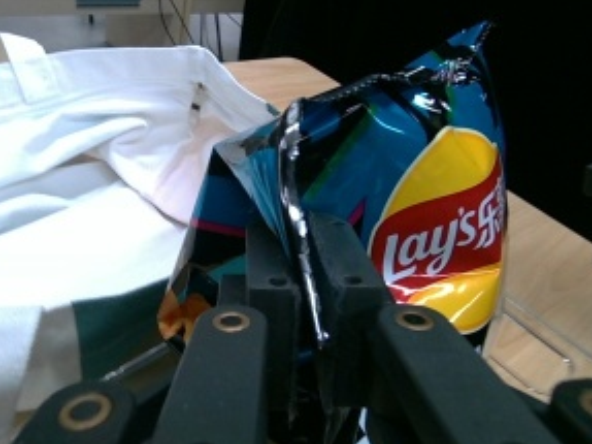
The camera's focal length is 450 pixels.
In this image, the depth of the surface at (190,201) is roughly 13.3 in.
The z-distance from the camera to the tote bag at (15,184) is 11.3 in.
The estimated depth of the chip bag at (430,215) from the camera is 5.0 in.
